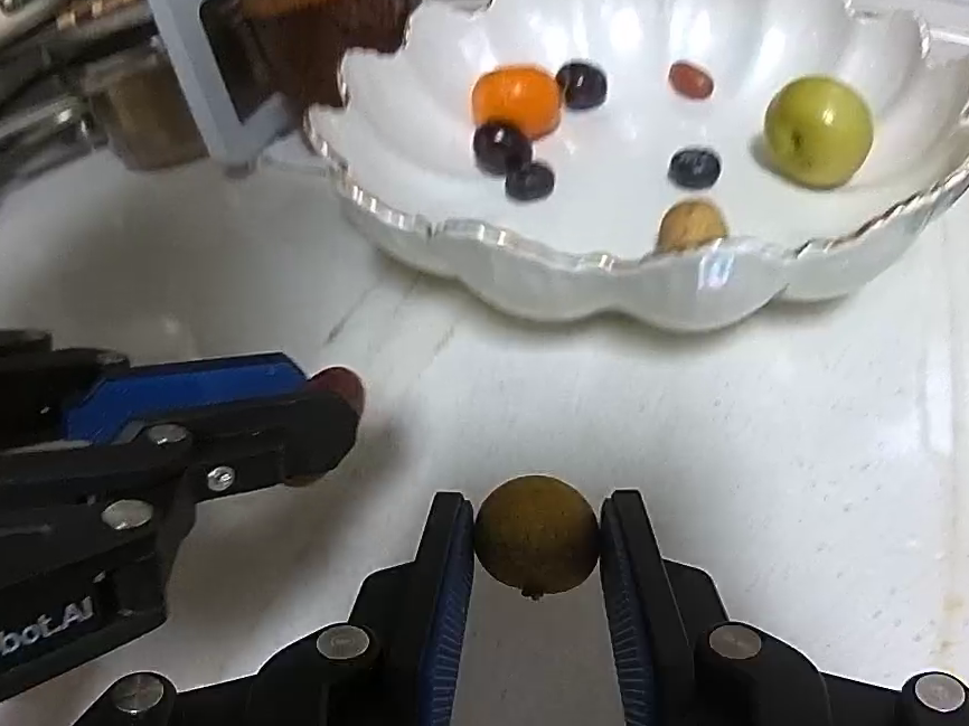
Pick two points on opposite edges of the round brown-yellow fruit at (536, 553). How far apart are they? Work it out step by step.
Actual span ≈ 2.2 cm
Endpoints: (533, 474), (539, 597)
Span in pixels = √((539 - 533)² + (597 - 474)²) = 123 px
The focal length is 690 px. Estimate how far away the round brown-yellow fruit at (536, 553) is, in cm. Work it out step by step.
Depth = focal length · actual span / span in pixels = 690 · 2.2 / 123 = 12.3 cm
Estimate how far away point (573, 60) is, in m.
0.357
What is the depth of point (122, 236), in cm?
37.3
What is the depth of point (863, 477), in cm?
19.1
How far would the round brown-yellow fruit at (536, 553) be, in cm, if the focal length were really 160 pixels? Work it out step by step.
Depth = focal length · actual span / span in pixels = 160 · 2.2 / 123 = 2.9 cm
